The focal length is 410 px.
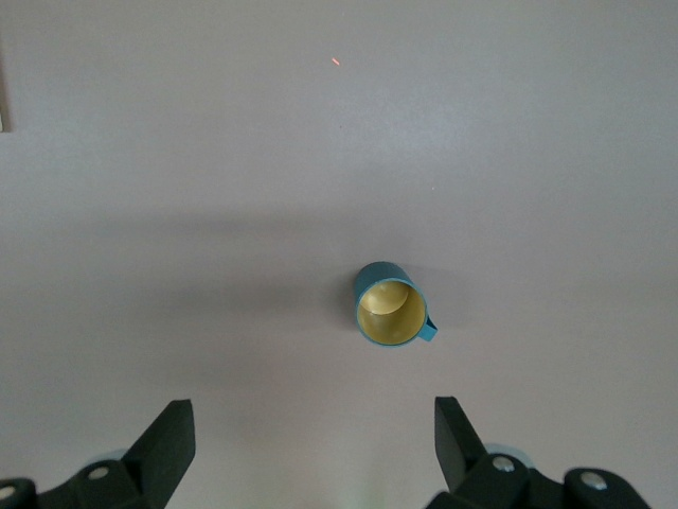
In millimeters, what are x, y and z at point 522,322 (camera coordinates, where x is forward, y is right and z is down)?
(566, 251, 92)

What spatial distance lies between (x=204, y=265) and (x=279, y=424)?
25.7cm

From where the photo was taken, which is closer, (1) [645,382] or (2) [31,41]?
(2) [31,41]

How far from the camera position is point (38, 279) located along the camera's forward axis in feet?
1.810

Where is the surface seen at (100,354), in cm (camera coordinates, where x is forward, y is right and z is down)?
(57.5, -34.1, 13.9)

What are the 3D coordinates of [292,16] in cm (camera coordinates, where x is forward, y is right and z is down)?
(48.3, -5.8, -28.5)

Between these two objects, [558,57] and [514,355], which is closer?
[558,57]

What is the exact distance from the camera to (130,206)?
0.531m

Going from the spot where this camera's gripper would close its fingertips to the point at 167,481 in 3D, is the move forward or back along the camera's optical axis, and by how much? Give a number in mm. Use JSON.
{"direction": "back", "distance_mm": 36}

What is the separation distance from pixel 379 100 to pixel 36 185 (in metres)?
0.453

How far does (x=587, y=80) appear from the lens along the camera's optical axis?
498 mm

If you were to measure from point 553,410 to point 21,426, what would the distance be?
78.2 centimetres

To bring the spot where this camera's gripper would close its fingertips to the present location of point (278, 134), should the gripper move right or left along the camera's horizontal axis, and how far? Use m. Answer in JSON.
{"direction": "left", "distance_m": 0.068}

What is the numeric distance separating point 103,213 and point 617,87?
2.198 ft

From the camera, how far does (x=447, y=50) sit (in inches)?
19.35

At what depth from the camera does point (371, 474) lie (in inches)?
24.33

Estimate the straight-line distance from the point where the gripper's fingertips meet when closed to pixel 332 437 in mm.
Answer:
487

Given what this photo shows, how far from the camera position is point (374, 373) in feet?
1.912

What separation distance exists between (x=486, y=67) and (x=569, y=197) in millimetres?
198

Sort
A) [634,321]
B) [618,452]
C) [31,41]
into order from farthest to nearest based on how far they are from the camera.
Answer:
[618,452], [634,321], [31,41]

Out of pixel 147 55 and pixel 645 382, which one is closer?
pixel 147 55

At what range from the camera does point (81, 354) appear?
57.5cm

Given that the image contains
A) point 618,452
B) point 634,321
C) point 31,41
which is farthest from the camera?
point 618,452

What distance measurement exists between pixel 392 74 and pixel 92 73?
1.203 ft

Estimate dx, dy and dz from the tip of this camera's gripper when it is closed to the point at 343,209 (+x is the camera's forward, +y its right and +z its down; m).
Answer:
(0.369, 0.014, -0.120)

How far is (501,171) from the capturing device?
522 mm

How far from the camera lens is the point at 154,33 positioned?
19.18 inches
